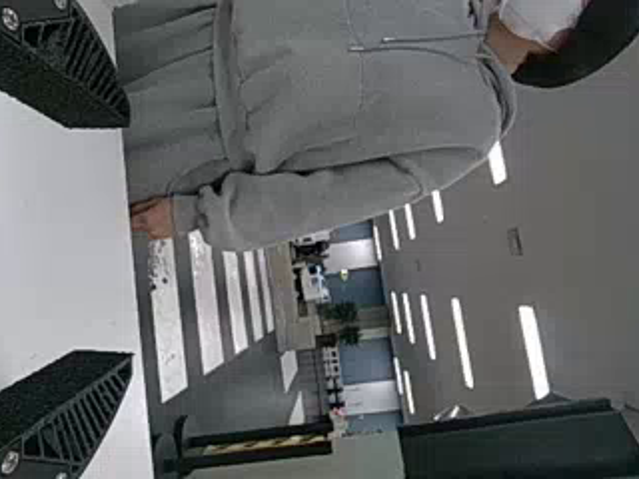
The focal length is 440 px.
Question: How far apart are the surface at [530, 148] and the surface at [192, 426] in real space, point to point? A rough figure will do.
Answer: 11 ft

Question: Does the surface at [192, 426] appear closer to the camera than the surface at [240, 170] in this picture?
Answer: no

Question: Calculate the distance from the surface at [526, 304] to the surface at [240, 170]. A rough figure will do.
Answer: 13 ft

